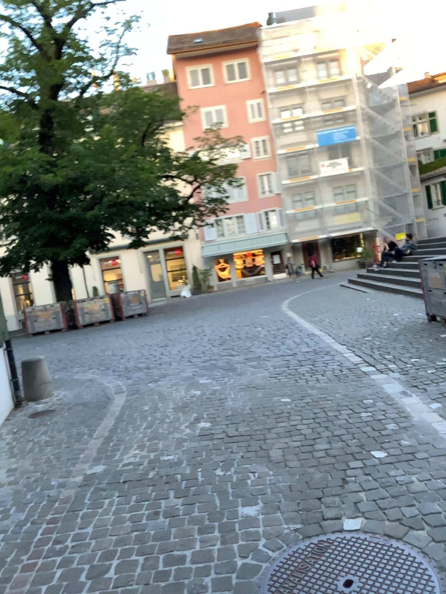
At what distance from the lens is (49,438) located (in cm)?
417

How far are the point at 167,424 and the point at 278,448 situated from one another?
1.13 m

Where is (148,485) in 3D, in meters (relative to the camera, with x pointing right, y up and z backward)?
(-0.46, -1.22, -3.11)

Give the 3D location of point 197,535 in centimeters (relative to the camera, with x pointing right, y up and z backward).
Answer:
(-12, -122, -247)

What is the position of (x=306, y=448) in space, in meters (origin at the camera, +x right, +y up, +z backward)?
(0.58, -1.07, -3.39)

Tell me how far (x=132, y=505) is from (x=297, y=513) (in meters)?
0.96

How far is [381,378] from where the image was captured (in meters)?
4.80

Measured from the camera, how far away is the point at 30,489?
325cm

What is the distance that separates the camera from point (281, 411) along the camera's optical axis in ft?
13.9

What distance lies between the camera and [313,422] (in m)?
3.87

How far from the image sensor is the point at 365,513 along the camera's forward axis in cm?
247

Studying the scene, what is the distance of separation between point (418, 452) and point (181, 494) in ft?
4.82

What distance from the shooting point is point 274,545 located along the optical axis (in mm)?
2311

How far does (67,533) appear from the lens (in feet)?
8.71

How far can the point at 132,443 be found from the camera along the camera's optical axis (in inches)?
152
